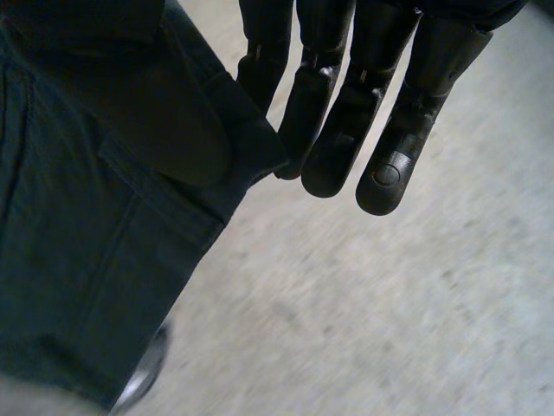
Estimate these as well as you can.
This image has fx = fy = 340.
[INFO] the spot at column 434, row 396 observed depth (centimetres): 55.2
[INFO] the spot at column 290, row 301 z distance from camera (centimetres): 55.7
[INFO] the spot at column 497, row 175 depth from viewpoint (centimetres): 75.7
